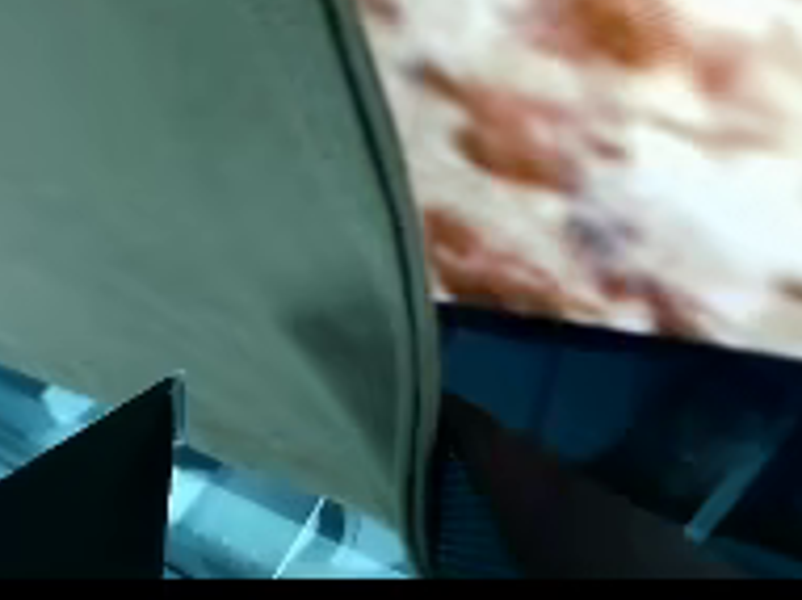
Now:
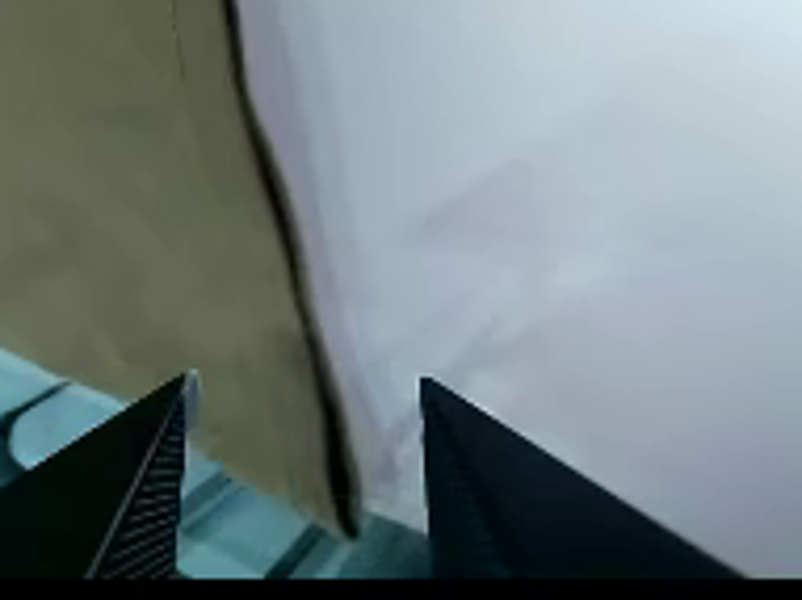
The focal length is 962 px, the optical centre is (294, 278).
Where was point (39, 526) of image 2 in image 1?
on the gripper
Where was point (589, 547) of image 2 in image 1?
on the gripper
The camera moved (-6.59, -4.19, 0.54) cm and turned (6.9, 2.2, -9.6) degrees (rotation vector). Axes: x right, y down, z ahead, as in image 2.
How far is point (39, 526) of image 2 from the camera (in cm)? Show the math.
Match in image 1: it moves with the camera, so can't triangulate
Estimated depth ≈ 7.3 cm
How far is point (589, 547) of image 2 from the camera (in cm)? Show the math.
Match in image 1: it moves with the camera, so can't triangulate
Estimated depth ≈ 6.9 cm
